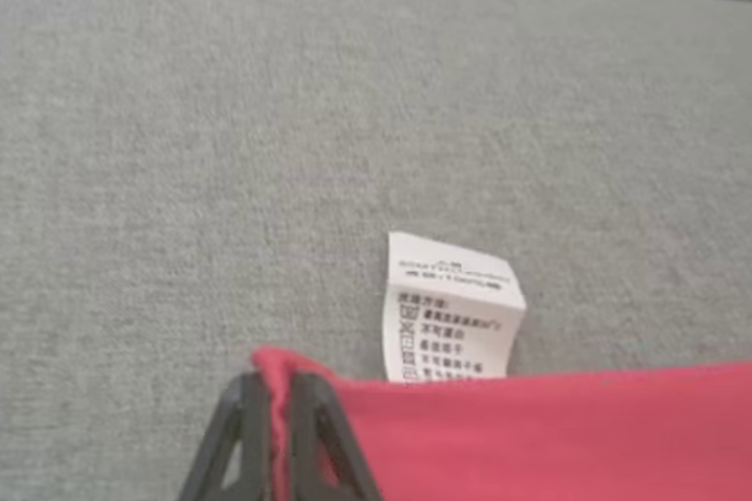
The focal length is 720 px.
To grasp the small white label, the gripper must open about 0.028 metres.
The camera sees the small white label at a depth of 0.143 metres.
